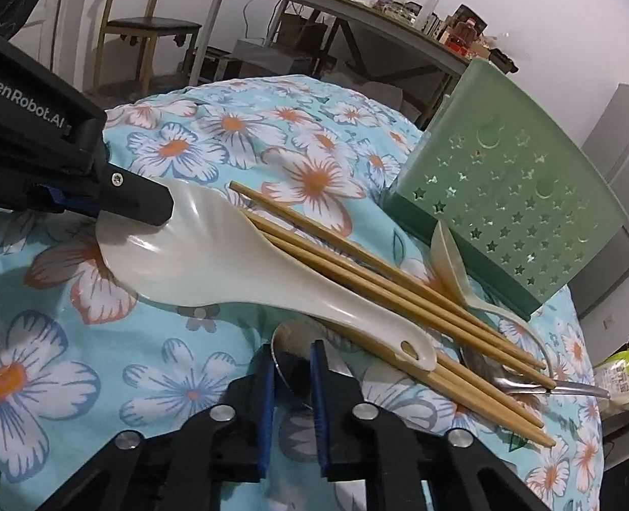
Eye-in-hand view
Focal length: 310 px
> From this vantage point, how far off is the green perforated utensil holder seen at (506, 211)? Round it.
8 inches
> Between the chopsticks seen at (370, 277) and the paddle seen at (213, 267), which is nearer the lens?
the paddle
> Is the spot at pixel (504, 269) more distant from the camera than 5 inches? Yes or no?
yes
> Let me check the distance from the metal spoon seen at (294, 366) to the green perforated utensil holder seen at (506, 211). Round it.
8 inches
> Estimate the distance that separates the chopsticks seen at (370, 277) and the paddle seen at (213, 267). Round it.
3 inches
> The spot at pixel (329, 41) vs the spot at pixel (138, 64): how much deeper into the scene is the first? Round it.
21 inches
> Which sits closer to the camera, the metal spoon seen at (294, 366) or the spot at pixel (194, 67), in this frame?
the metal spoon seen at (294, 366)
> For the spot at pixel (459, 111) and the spot at pixel (173, 298), which is farther from the camera?
the spot at pixel (459, 111)
